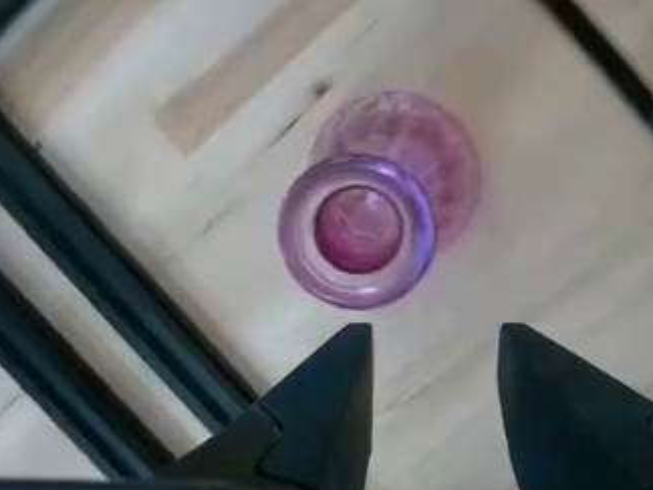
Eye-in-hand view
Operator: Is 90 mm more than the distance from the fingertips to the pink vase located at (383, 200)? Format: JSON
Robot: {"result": true}
